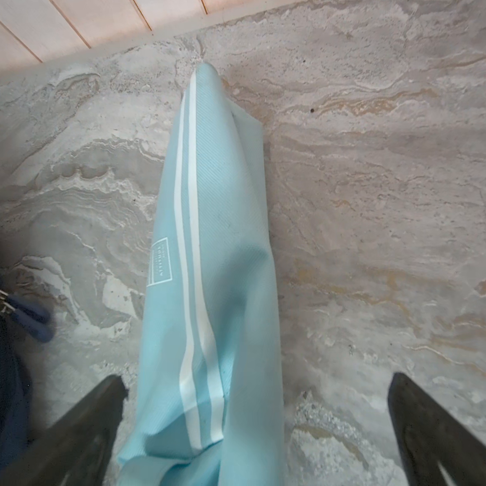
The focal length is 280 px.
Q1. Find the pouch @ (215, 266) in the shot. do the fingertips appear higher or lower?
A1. lower

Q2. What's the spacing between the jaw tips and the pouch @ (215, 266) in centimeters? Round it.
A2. 5cm

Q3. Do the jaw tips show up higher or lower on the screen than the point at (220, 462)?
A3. higher

